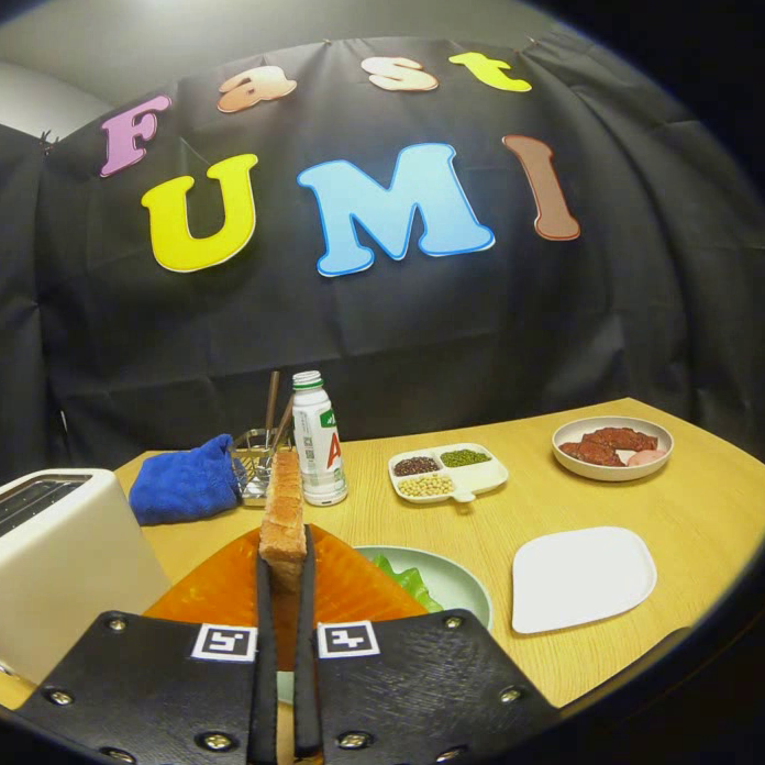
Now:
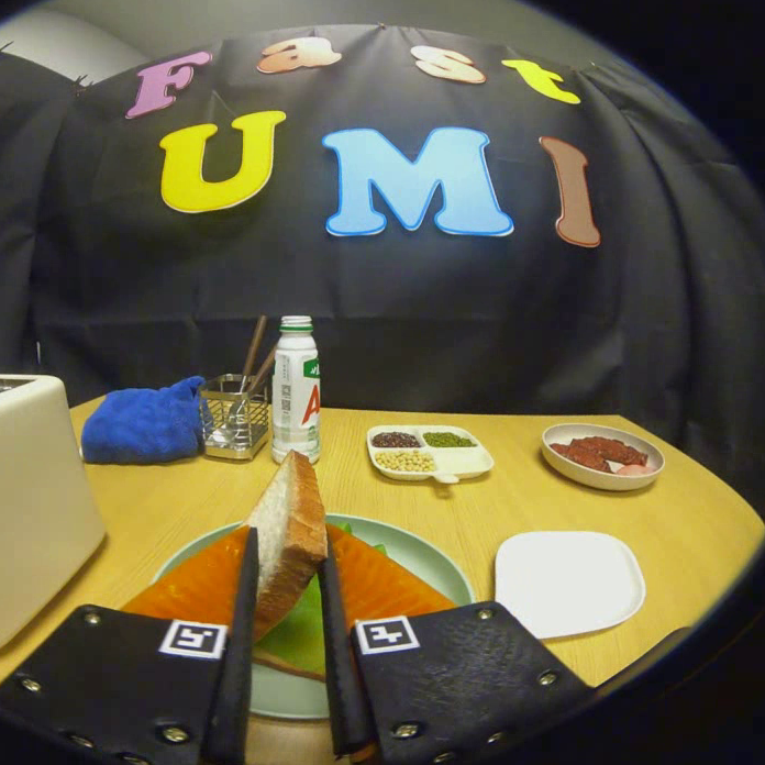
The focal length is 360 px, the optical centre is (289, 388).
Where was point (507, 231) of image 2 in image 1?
[489, 243]
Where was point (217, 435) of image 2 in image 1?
[251, 488]
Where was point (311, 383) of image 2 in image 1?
[329, 432]
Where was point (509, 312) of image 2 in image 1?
[504, 323]
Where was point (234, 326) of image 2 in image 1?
[248, 378]
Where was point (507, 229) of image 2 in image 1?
[489, 241]
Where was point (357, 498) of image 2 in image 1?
[386, 527]
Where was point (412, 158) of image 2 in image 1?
[386, 185]
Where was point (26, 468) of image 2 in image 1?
[104, 552]
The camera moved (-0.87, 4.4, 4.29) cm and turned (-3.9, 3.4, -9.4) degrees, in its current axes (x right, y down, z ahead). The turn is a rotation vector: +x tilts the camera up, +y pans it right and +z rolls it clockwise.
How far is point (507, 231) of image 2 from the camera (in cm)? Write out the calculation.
Same point in image 1: (489, 243)
Lens distortion: too large to triangulate
Estimated depth ~ 52.0 cm
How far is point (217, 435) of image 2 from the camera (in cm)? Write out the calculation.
Same point in image 1: (251, 488)
Lens distortion: too large to triangulate
Estimated depth ~ 46.5 cm
